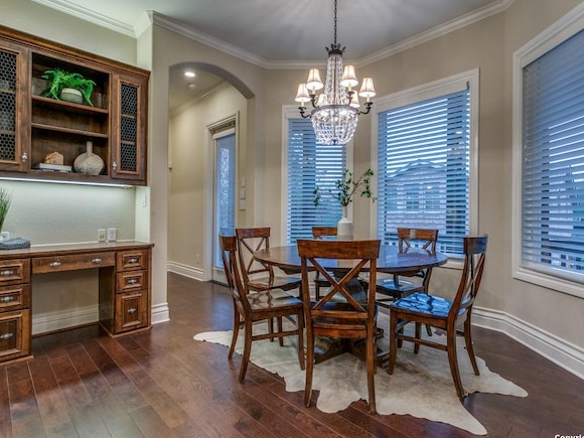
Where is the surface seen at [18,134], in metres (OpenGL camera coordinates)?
(-2.22, 0.69, -2.69)

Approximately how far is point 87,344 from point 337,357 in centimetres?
214

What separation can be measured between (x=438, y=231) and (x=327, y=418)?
2.21 m

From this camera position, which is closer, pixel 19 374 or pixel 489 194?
pixel 19 374

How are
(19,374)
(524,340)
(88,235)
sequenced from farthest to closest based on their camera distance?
(88,235)
(524,340)
(19,374)

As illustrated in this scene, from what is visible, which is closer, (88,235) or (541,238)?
(541,238)

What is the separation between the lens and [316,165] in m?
4.37

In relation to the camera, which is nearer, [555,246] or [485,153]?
[555,246]

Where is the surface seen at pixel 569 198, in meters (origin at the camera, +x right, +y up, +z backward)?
(2.10, 0.15, -2.43)

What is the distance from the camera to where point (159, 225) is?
3.44m

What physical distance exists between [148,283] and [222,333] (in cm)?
86

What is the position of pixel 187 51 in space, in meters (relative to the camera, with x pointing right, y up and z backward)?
(-1.15, 1.84, -3.59)

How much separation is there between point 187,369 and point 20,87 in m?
2.62

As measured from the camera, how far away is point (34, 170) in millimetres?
2802

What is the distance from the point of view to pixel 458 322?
7.10ft

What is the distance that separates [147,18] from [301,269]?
3089 mm

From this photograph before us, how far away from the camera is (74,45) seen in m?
3.20

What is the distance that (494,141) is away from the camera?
3.11m

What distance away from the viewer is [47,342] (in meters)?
2.92

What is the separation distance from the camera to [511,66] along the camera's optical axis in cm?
298

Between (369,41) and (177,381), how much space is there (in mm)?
3919

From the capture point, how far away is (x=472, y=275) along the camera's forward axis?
2.13 m

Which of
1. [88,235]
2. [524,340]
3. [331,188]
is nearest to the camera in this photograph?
[524,340]
